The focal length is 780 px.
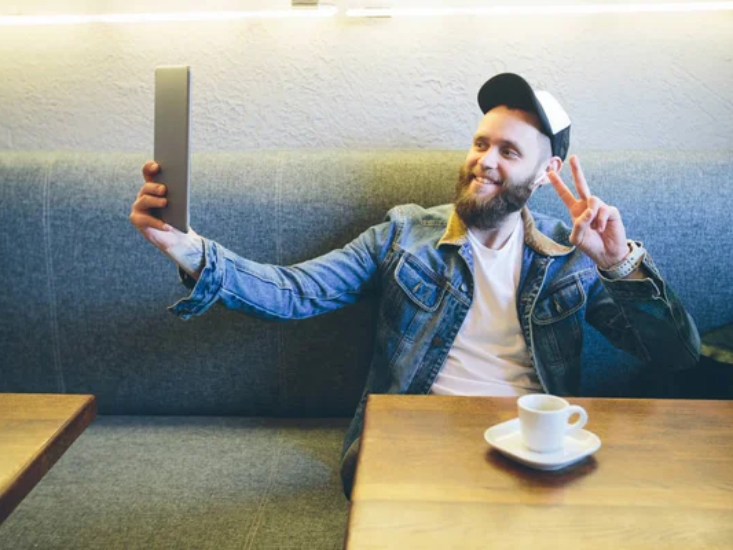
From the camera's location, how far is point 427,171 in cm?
173

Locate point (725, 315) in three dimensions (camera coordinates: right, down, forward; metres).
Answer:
(0.79, 0.09, 1.71)

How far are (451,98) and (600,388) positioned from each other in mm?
770

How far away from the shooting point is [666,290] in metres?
1.33

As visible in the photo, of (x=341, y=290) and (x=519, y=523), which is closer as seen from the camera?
(x=519, y=523)

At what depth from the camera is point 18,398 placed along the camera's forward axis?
44.6 inches

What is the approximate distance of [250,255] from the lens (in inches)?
67.8

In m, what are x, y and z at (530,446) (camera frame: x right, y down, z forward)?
(0.20, 0.21, 0.95)

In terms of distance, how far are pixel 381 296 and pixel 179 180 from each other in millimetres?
596

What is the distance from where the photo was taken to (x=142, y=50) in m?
1.90

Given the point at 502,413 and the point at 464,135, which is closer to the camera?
the point at 502,413

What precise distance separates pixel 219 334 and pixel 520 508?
3.37ft

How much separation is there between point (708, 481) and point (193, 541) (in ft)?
2.66

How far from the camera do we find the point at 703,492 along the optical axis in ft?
2.89

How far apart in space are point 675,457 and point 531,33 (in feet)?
3.93

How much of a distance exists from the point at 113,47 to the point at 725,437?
63.2 inches

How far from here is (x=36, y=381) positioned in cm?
176

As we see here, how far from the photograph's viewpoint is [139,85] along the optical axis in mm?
1922

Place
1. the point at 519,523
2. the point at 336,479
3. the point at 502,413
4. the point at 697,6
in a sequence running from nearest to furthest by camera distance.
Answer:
1. the point at 519,523
2. the point at 502,413
3. the point at 336,479
4. the point at 697,6

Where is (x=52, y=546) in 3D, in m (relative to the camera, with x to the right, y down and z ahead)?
(-0.51, 0.44, 1.27)

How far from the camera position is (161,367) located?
175 centimetres

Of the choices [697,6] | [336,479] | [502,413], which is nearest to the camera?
[502,413]
